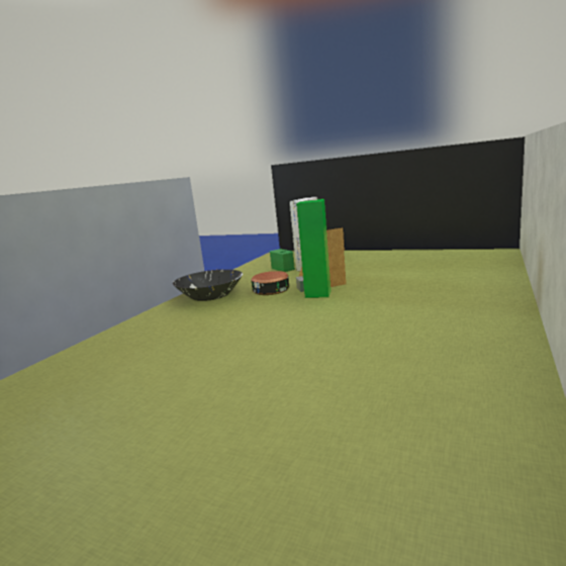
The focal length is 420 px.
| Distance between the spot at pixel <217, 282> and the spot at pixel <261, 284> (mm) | 151 |
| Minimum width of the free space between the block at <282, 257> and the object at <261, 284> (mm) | 118 |
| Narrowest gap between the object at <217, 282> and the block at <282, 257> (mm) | 148 |
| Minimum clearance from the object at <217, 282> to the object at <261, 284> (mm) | 22 |
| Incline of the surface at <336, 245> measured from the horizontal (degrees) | 90 |
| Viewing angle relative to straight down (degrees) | 75 |
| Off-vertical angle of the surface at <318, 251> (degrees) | 0 |
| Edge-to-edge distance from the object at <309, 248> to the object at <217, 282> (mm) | 148 |
